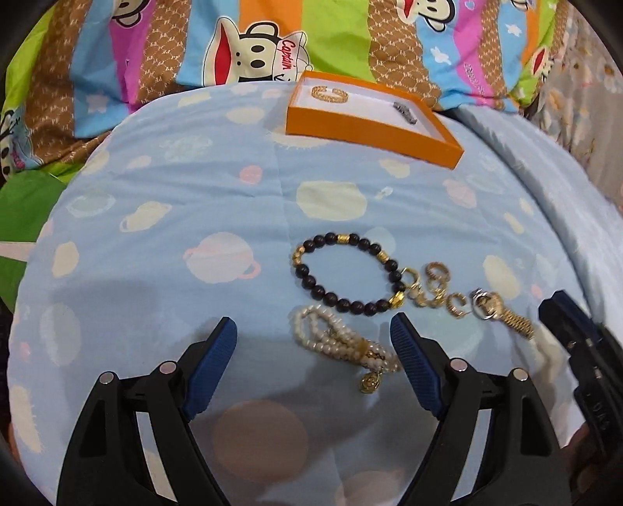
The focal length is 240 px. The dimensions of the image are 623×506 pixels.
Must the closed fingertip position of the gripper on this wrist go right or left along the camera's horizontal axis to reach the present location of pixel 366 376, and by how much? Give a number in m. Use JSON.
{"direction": "right", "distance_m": 0.030}

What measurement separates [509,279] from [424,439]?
0.155 meters

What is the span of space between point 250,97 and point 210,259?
27.1 centimetres

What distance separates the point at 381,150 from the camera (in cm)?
23.4

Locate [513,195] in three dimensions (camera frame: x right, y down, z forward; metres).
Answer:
(0.292, -0.083, 0.247)

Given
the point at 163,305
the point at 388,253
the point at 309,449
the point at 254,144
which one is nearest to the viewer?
the point at 309,449

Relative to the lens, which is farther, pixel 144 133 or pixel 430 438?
pixel 144 133

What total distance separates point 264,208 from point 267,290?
64 millimetres

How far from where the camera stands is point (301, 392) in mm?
105

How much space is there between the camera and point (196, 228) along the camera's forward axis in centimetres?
15.1

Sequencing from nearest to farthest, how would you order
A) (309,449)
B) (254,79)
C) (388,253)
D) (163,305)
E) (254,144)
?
1. (309,449)
2. (163,305)
3. (388,253)
4. (254,144)
5. (254,79)

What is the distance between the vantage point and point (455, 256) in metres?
0.165

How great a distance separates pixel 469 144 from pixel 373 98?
0.616 ft

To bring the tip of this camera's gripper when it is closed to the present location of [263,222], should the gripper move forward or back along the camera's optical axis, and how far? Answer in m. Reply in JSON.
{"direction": "forward", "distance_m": 0.030}

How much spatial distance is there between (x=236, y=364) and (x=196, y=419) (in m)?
0.039

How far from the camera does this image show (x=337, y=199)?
0.181m

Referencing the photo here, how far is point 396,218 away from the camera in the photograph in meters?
0.178

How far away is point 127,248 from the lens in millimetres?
134

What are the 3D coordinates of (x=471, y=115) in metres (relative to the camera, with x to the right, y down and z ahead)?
(0.341, -0.293, 0.361)

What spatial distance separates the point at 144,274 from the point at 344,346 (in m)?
0.129

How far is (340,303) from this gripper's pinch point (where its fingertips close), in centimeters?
1.8

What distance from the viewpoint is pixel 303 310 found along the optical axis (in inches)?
5.07

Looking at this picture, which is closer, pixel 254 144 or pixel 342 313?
pixel 342 313

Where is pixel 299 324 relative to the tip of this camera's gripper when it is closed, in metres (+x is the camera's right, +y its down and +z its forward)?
(-0.006, 0.003, -0.006)

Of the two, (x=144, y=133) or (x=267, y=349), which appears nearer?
(x=267, y=349)

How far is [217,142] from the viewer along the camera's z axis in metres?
0.211

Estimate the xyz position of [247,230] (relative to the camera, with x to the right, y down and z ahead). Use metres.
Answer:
(-0.043, -0.015, 0.155)
